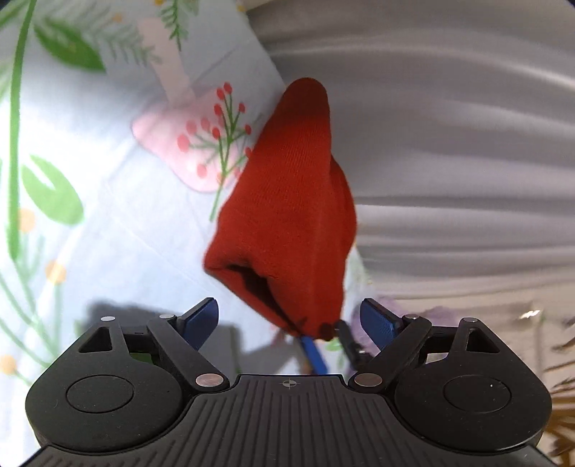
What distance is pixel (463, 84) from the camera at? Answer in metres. approximately 0.299 metres
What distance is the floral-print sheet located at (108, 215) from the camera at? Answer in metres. approximately 0.125 metres
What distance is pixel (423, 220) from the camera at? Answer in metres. approximately 0.570 metres
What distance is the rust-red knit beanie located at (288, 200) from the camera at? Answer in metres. approximately 0.212 metres
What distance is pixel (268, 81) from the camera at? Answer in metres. approximately 0.292 metres
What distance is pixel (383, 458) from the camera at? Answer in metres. approximately 0.037 metres
